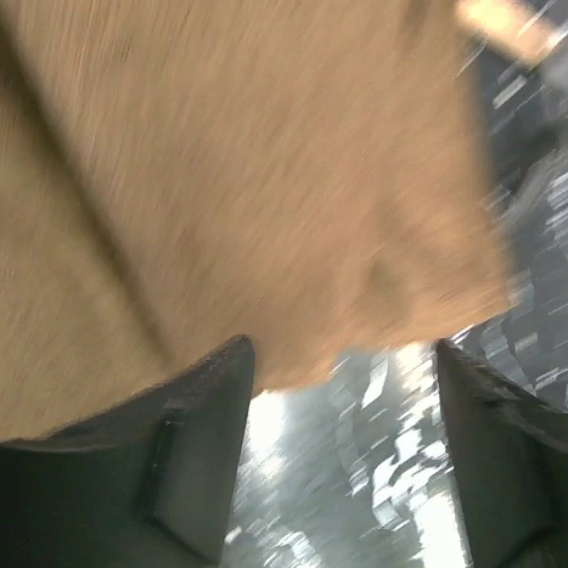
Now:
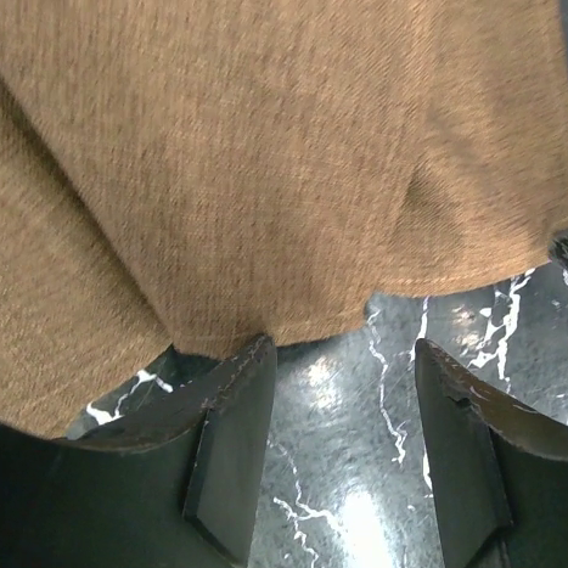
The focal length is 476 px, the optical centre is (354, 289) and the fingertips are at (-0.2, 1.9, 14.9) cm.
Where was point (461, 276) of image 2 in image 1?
[413, 332]
